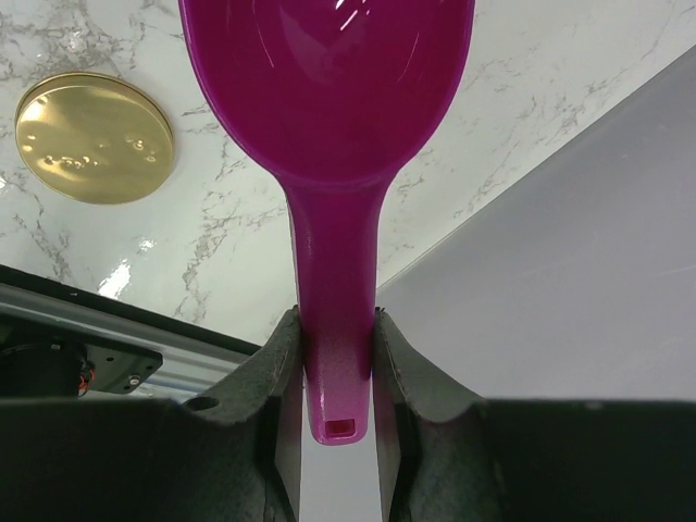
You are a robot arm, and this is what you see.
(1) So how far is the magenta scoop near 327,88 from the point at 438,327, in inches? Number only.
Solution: 17
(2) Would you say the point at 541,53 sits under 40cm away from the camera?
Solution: Yes.
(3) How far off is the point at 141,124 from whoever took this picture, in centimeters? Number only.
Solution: 25
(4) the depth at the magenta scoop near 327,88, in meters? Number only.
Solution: 0.09
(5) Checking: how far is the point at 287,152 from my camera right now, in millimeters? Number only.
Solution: 92
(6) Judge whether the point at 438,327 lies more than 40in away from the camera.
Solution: No.
